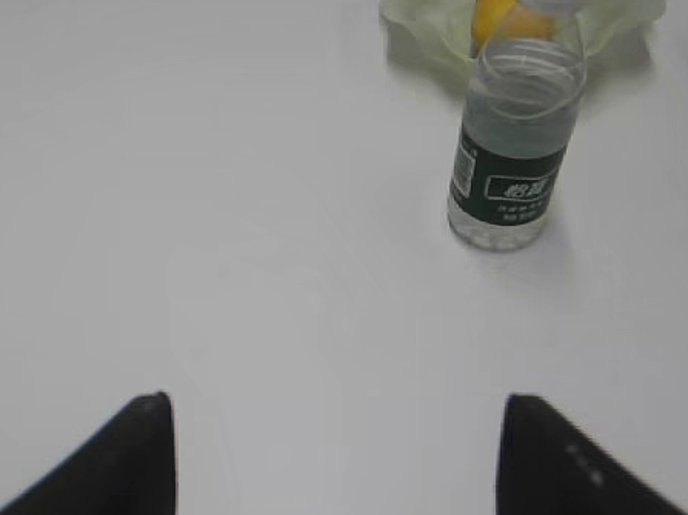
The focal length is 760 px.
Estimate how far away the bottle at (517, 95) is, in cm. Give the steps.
Real span ≈ 5.4 cm
Edges: (470, 81), (576, 112)
Span in pixels = √((576 − 470)² + (112 − 81)²) = 110 px
Distance = focal length × real span / span in pixels = 760 × 5.4 / 110 = 37.3 cm
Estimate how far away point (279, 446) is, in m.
0.37
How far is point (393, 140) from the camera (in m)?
0.52
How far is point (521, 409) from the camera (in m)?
0.11
